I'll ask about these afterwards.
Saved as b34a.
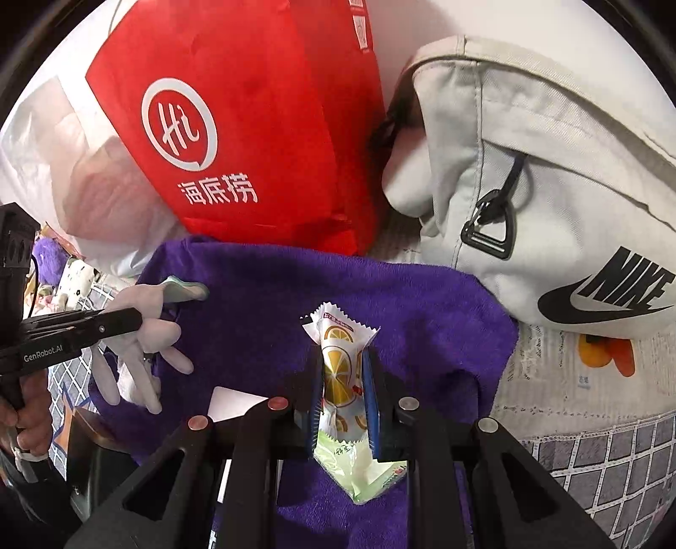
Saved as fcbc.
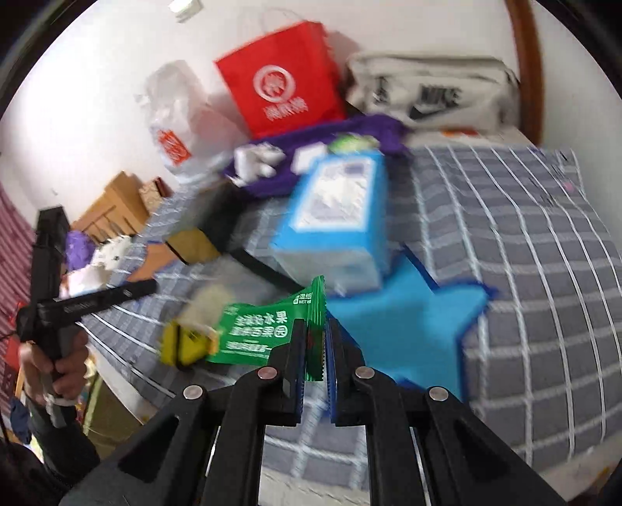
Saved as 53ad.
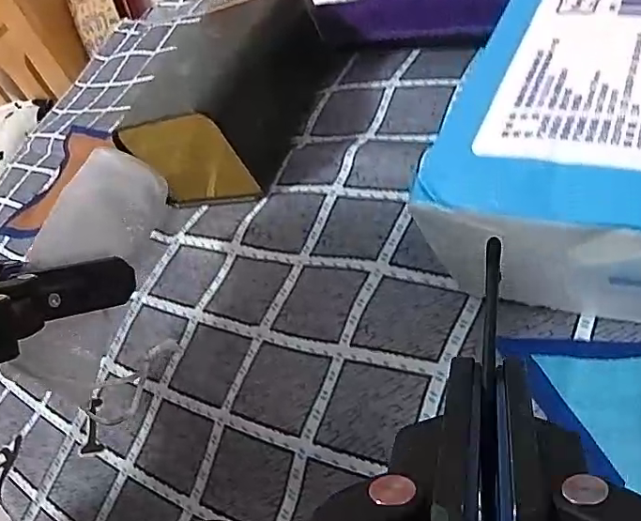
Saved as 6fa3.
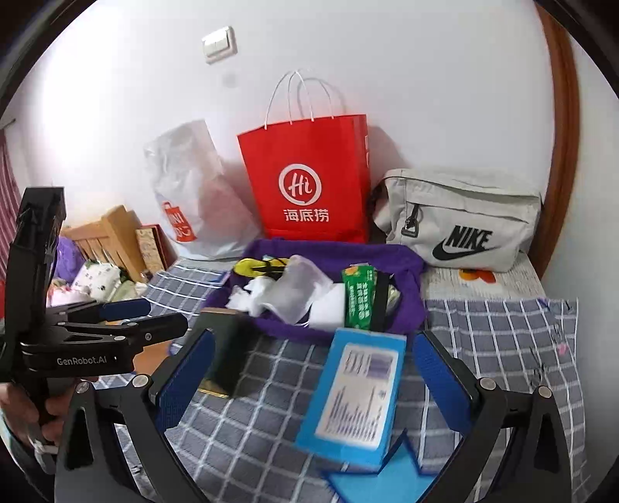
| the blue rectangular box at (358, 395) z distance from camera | 21.8 cm |
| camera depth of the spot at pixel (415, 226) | 40.6 cm |
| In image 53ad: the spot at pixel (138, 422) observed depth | 25.2 cm |
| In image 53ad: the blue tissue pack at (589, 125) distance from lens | 15.6 cm |
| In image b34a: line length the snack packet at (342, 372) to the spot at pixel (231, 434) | 5.7 cm |
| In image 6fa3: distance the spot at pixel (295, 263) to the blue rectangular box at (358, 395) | 24.2 cm |
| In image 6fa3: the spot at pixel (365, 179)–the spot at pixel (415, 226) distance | 13.1 cm |
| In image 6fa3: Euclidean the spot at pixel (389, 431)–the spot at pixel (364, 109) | 53.6 cm |
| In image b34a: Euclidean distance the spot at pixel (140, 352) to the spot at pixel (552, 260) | 29.6 cm |
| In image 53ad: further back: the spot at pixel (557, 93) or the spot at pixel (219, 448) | the spot at pixel (219, 448) |
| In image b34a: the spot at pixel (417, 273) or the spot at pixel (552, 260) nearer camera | the spot at pixel (552, 260) |
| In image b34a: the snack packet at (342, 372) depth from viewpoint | 11.2 cm |
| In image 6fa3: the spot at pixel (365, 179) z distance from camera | 43.3 cm |
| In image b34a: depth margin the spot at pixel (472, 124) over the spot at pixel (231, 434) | 3.8 cm |
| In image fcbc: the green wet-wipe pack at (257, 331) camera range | 14.7 cm |
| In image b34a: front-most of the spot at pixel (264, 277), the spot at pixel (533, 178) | the spot at pixel (533, 178) |
